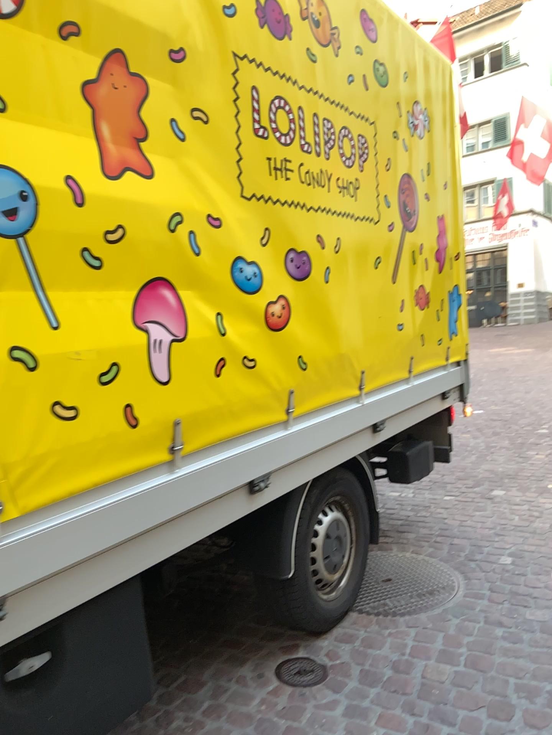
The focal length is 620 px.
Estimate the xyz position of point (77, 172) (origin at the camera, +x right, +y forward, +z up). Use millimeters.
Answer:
(-461, 1423, 447)

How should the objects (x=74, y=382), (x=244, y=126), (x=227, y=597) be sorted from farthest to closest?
(x=227, y=597) → (x=244, y=126) → (x=74, y=382)

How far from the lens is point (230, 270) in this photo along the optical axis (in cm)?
189

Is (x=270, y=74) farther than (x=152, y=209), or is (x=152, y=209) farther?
(x=270, y=74)

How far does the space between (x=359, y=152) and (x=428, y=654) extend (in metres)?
2.06

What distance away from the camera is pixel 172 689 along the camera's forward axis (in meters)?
2.24

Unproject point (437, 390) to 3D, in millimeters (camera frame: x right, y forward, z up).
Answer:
(930, 3578, -146)

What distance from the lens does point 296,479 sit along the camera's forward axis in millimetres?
2264

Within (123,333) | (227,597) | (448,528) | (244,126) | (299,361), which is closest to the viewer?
(123,333)

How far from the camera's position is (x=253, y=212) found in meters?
1.99

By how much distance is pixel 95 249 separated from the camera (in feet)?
4.76

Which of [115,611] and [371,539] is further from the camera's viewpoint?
[371,539]

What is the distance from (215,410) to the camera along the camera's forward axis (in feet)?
6.00

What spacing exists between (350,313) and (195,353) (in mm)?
998

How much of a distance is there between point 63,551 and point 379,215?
6.70 feet

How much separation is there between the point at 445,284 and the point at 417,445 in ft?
3.20

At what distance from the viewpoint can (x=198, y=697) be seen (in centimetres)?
218

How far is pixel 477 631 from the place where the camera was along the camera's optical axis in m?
2.50

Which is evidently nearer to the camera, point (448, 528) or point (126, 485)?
point (126, 485)

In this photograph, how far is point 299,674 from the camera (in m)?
2.29

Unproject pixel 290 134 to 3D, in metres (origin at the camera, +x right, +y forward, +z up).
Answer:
(0.05, 2.17, 0.81)

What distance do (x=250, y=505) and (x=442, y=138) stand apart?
2577 millimetres

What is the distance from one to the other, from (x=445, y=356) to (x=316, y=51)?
200 centimetres
